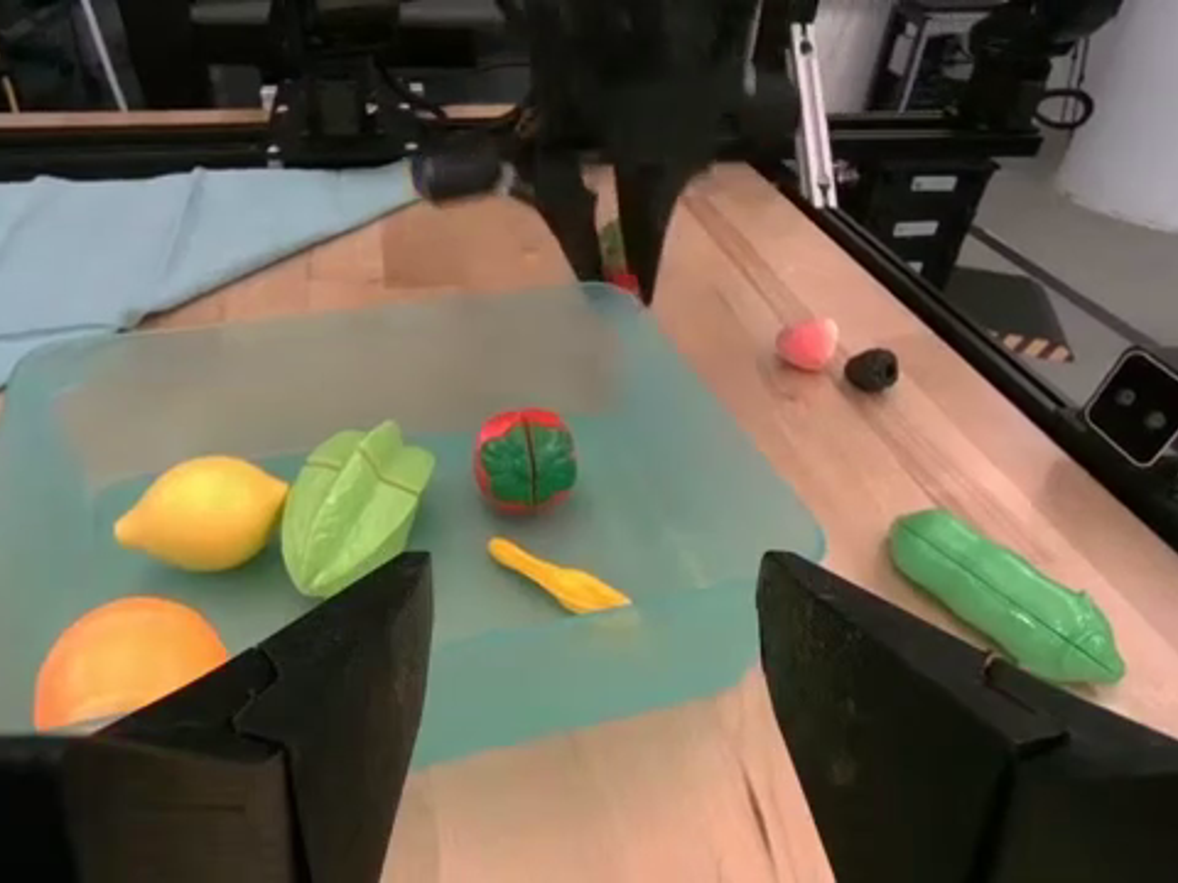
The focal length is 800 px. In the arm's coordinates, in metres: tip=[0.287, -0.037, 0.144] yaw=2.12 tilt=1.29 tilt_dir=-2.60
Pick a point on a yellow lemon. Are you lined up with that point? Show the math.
Yellow lemon: at (202, 518)
Going straight down, the gripper lands: below the picture
Gap right in the picture ≈ -0.124 m
Gap up in the picture ≈ 0.139 m
Picture right, in the arm's axes = (cos(yaw), sin(yaw)) = (cos(2.12), sin(2.12)) = (-0.522, 0.853)
Picture up, in the arm's axes = (-sin(yaw), cos(yaw)) = (-0.853, -0.522)
Move = gap right * picture right + gap up * picture up = -0.124 * (-0.522, 0.853) + 0.139 * (-0.853, -0.522) = (-0.054, -0.178) m
New position = tip + move = (0.287, -0.037) + (-0.054, -0.178) = (0.233, -0.215) m
Length of the move = sqrt((-0.054)^2 + (-0.178)^2) = 0.186 m
Lined up (within 0.02 m)? 0.186 >= 0.02, so no
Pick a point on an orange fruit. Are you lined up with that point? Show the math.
Orange fruit: at (141, 646)
Going straight down, the gripper lands: below the picture
Gap right in the picture ≈ -0.114 m
Gap up in the picture ≈ 0.068 m
Picture right, in the arm's axes = (cos(yaw), sin(yaw)) = (cos(2.12), sin(2.12)) = (-0.522, 0.853)
Picture up, in the arm's axes = (-sin(yaw), cos(yaw)) = (-0.853, -0.522)
Move = gap right * picture right + gap up * picture up = -0.114 * (-0.522, 0.853) + 0.068 * (-0.853, -0.522) = (0.002, -0.133) m
New position = tip + move = (0.287, -0.037) + (0.002, -0.133) = (0.289, -0.170) m
Length of the move = sqrt(0.002^2 + (-0.133)^2) = 0.133 m
Lined up (within 0.02 m)? 0.133 >= 0.02, so no
